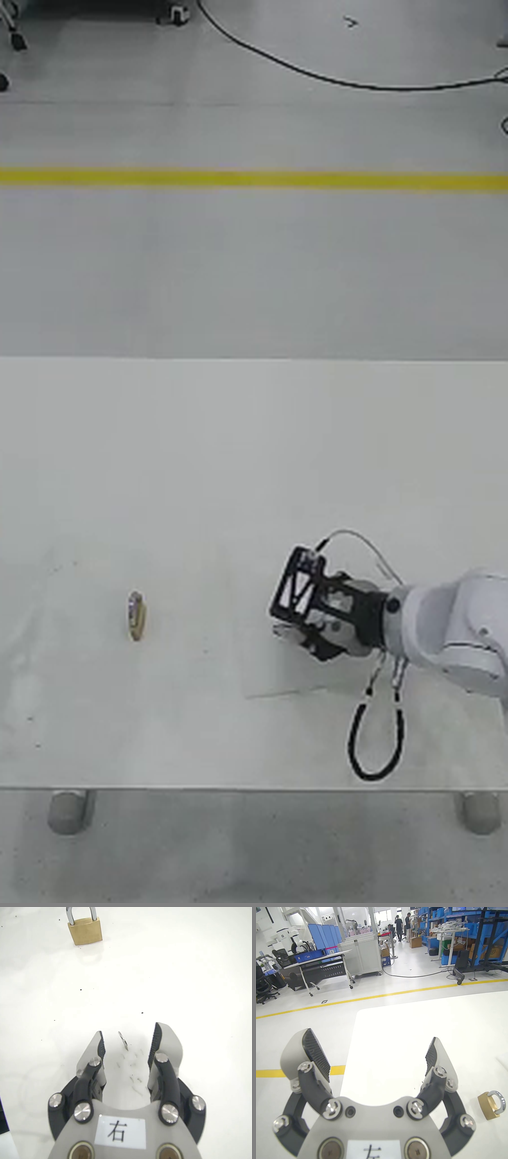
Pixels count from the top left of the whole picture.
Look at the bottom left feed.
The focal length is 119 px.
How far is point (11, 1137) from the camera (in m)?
0.129
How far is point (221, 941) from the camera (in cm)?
20.5
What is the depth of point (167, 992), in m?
0.177
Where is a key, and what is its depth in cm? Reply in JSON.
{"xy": [123, 1041], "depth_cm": 15.8}
